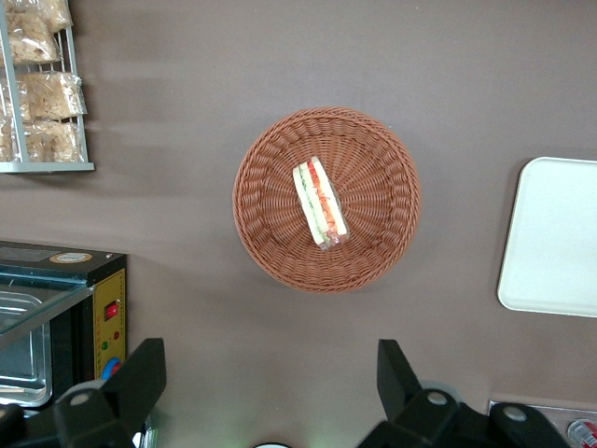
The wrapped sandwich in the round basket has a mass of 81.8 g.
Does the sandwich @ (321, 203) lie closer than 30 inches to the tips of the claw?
yes

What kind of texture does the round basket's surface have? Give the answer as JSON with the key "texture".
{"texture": "woven"}

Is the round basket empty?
No, it isn't.

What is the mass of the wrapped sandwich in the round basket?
81.8 g

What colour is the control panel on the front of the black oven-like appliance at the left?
The control panel is yellow.

